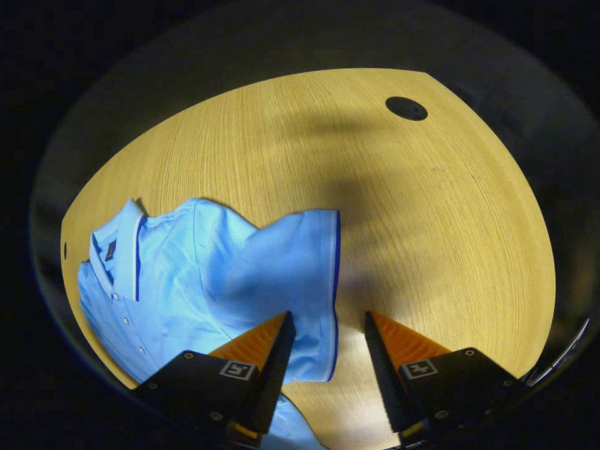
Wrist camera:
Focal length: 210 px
Query: Find the distance between pixel column 444, row 134 and the camera. (in centimetres) Reply in plain English.
Result: That's 15.5 cm.
Query: Give a pixel on the wooden table, and its distance along the optical axis in centimetres.
Result: column 424, row 237, 13.1 cm
Query: how far away is pixel column 267, row 237 from the camera in this shot
(in centimetres) Reply in plain English.
Result: About 14.9 cm from the camera.
Query: the light blue polo shirt at pixel column 199, row 275 further than 9 cm from cam
Reply YES or NO.
Result: YES
